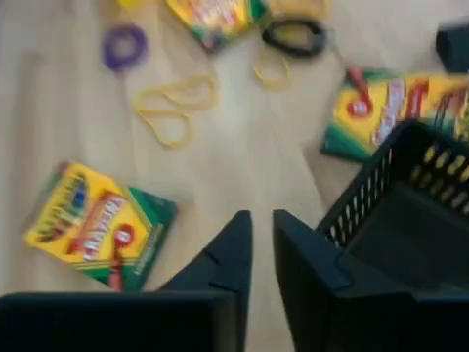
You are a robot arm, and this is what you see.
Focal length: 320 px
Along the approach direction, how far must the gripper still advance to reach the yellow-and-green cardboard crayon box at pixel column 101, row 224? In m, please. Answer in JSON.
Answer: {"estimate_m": 0.111}
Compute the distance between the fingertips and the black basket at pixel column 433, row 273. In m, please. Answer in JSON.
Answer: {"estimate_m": 0.137}
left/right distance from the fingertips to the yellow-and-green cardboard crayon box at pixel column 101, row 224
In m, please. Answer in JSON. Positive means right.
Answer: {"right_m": -0.112}
